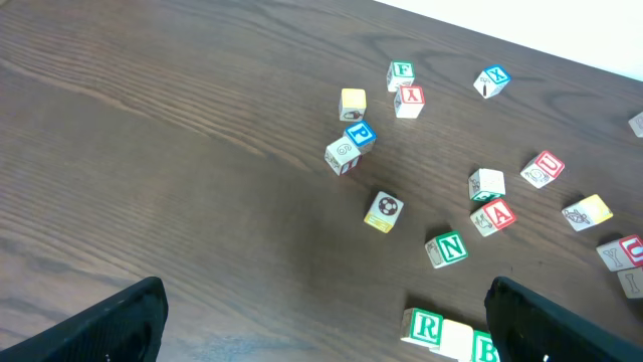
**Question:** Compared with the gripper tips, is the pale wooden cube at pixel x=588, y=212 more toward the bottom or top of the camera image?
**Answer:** top

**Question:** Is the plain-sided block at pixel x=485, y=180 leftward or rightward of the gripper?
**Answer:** right

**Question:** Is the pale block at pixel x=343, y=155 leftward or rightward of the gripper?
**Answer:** right

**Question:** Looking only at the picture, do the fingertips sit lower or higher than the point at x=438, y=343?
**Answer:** higher

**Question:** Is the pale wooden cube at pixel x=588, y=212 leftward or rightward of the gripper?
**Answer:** right

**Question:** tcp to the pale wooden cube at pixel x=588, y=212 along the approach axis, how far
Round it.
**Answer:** about 10 inches

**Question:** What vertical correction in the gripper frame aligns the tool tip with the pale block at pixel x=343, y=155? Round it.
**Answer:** 3 inches down

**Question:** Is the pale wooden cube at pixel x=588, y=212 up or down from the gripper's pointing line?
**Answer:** down

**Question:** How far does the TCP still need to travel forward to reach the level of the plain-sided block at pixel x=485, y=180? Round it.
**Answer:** about 11 inches

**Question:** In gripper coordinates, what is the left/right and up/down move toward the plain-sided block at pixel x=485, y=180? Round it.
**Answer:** 7 inches right, 4 inches down

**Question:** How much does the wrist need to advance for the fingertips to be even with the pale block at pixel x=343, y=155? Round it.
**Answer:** about 11 inches

